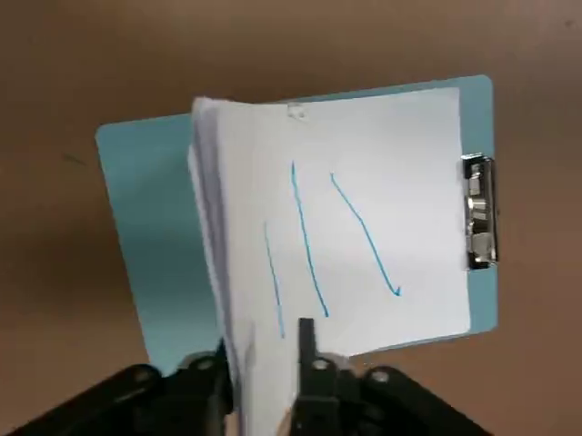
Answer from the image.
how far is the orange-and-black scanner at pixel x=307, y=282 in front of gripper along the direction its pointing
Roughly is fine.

The camera can't see the orange-and-black scanner from here.

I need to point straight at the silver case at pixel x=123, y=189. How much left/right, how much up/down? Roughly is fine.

There isn't a silver case in this view.

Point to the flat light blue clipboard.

x=149, y=210

